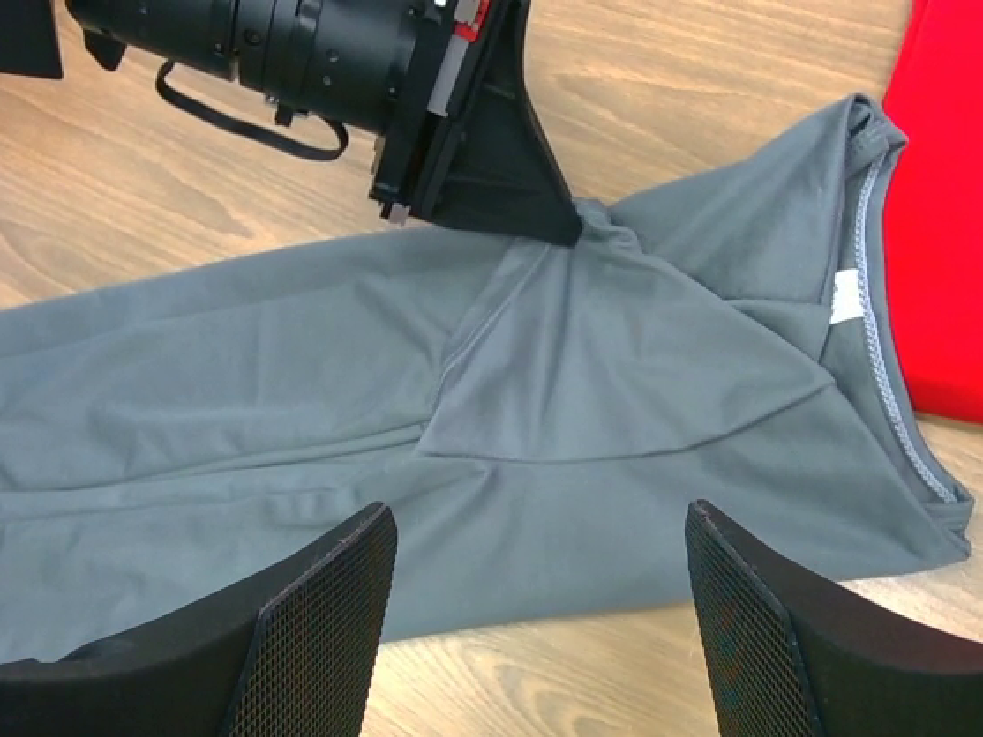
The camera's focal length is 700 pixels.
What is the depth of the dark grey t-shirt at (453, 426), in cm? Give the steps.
Actual size ≈ 20.4 cm
Edges: (416, 230), (491, 623)
Size in pixels = sqrt((491 - 416)^2 + (623 - 230)^2) = 400 px
Depth = focal length * actual size / size in pixels = 700 * 20.4 / 400 = 35.7 cm
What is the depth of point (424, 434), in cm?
33.4
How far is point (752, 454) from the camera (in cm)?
29.2
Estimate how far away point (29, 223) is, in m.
0.437
